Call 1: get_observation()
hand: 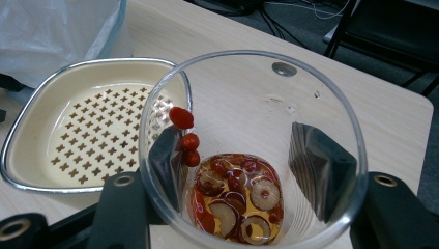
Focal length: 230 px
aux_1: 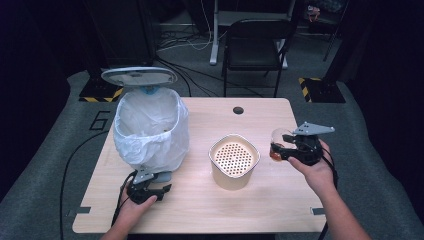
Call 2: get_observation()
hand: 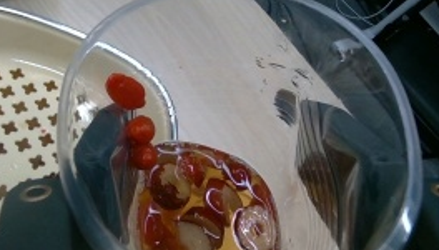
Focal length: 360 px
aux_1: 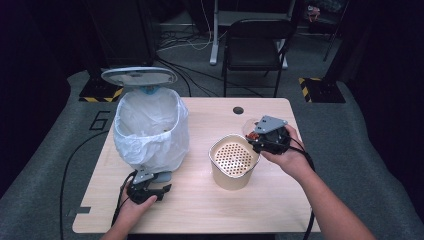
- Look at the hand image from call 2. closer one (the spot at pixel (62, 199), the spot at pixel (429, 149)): the spot at pixel (62, 199)
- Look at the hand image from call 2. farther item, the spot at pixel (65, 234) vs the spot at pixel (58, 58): the spot at pixel (58, 58)
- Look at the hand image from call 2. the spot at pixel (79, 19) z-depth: 345 millimeters
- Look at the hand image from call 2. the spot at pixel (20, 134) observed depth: 173 millimeters
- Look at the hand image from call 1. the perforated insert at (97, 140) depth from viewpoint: 208 millimeters
